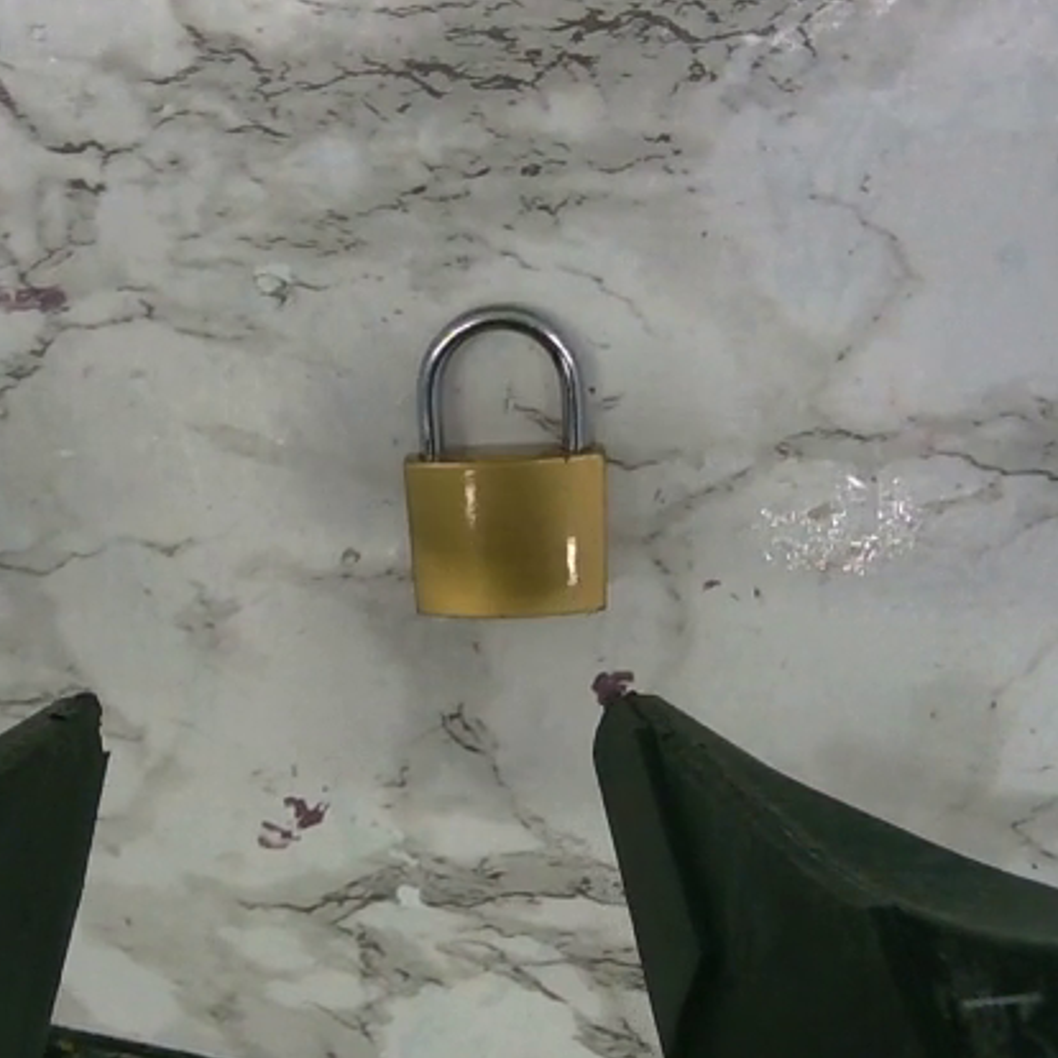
Is the brass padlock narrow enough for the robot's fingers, which open to 10 mm? (Y/N) Answer: N
In the wrist camera image, which vertical direction is the silver shackle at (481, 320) from the brass padlock? Reply with down or up. Answer: up
